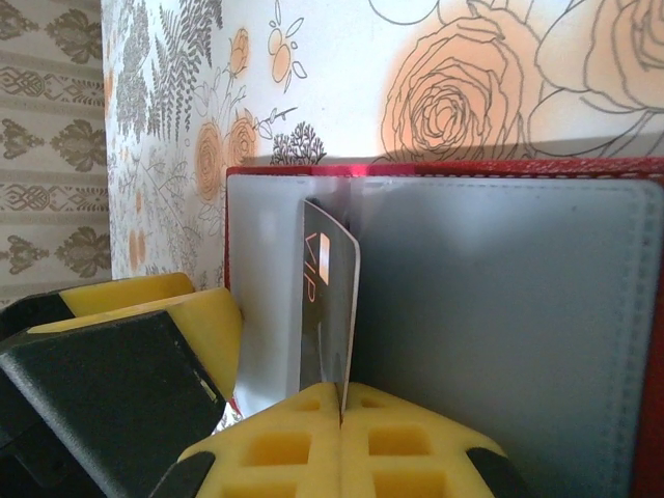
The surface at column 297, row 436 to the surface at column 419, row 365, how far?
3.2 cm
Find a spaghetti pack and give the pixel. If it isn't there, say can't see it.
can't see it
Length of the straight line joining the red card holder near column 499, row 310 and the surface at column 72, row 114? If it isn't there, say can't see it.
61.5 cm
